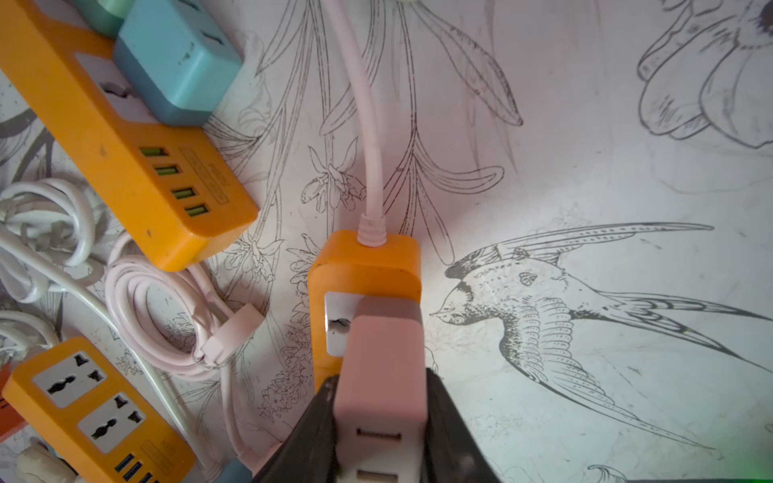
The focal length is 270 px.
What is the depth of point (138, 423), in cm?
24.9
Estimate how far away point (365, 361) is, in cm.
8.1
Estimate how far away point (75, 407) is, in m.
0.23
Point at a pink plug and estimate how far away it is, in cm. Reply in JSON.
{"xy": [380, 369], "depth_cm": 7.9}
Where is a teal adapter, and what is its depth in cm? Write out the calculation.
Location: (175, 62)
Endpoints: (134, 88), (217, 25)
Apparent size = √((217 - 134)² + (88 - 25)²) = 104 px
True size ≈ 5.0 cm
Distance from the camera = focal length · true size / apparent size = 270 · 5.0 / 104 = 13.0 cm
